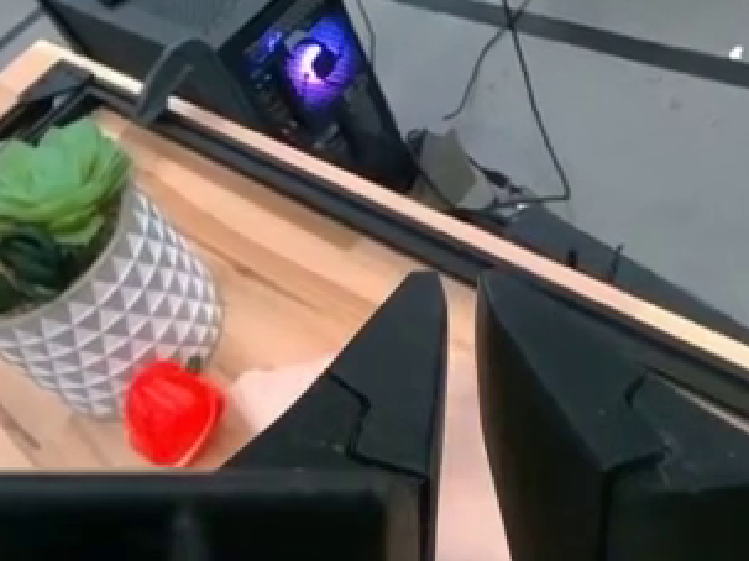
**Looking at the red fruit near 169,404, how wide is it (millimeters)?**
About 55 mm.

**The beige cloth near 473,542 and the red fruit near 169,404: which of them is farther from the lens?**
The red fruit.

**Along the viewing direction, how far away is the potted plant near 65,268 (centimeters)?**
About 45.5 cm.

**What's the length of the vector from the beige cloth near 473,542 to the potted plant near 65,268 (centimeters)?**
About 26.5 cm.

